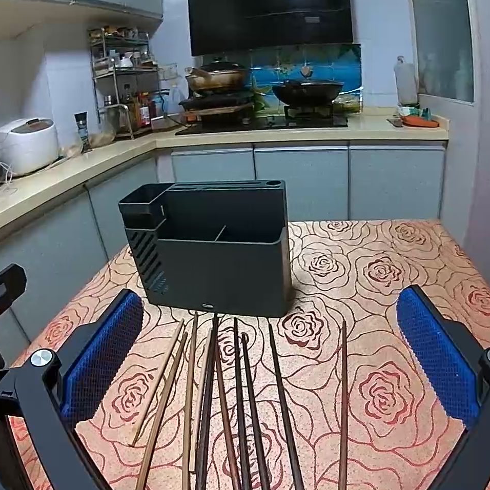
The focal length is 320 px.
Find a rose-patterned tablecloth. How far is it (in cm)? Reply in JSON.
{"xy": [381, 278], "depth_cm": 44.7}
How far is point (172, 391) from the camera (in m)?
0.282
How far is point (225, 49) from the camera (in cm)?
149.2
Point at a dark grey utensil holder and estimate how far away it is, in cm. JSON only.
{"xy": [217, 263], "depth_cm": 37.4}
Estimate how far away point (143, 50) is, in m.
1.561
